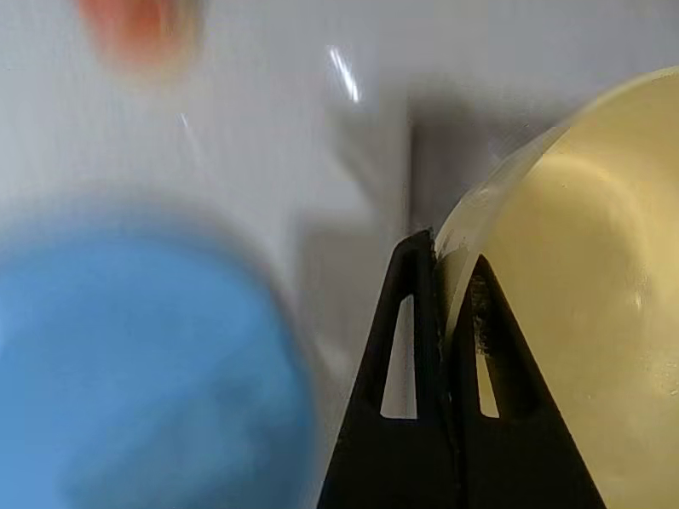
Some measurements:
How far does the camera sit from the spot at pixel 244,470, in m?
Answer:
Approx. 0.256 m.
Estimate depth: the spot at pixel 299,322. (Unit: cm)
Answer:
Approx. 27.4 cm.
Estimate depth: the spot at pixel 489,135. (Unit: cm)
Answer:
Approx. 29.9 cm.
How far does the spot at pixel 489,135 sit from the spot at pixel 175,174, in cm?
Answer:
Approx. 16.7 cm.
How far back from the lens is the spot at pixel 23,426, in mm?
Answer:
Approx. 260 mm.
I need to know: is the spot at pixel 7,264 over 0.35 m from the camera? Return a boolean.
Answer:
False
